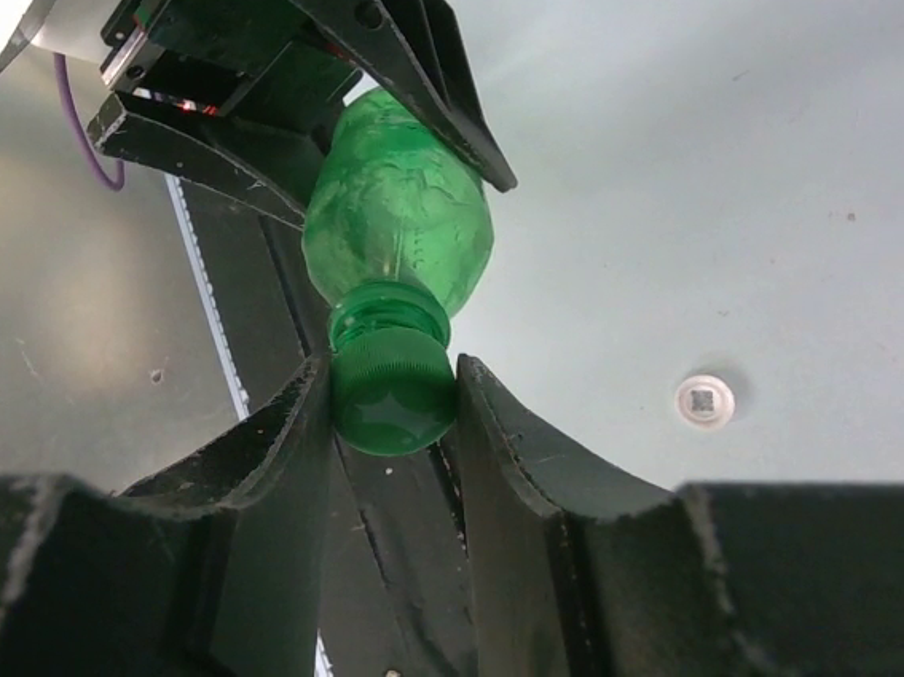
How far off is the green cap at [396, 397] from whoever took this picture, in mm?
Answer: It's 134 mm away.
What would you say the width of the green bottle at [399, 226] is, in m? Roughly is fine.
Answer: The green bottle at [399, 226]: about 0.05 m.
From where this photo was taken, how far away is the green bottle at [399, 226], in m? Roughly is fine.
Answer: It's 0.18 m away.
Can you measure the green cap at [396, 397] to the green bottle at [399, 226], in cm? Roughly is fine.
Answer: About 6 cm apart.
